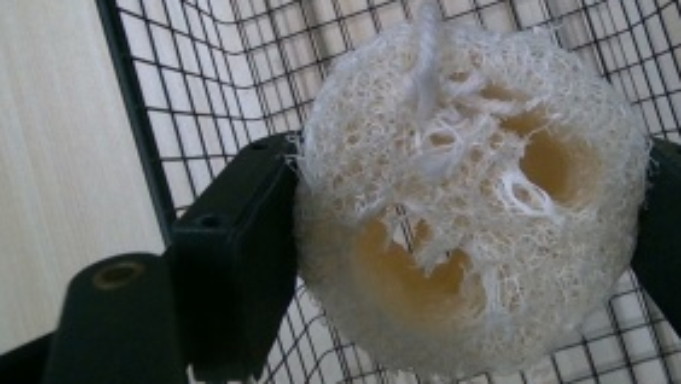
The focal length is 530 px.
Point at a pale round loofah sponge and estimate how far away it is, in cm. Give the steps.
Location: (474, 153)
Endpoints: (419, 369), (510, 34)
Size in the image = sqrt((510 - 419)^2 + (369 - 34)^2) = 347 px
Physical size ≈ 5.0 cm
Depth = focal length * physical size / size in the image = 530 * 5.0 / 347 = 7.6 cm
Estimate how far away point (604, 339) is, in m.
0.19
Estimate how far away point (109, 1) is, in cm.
12.6
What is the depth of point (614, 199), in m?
0.07
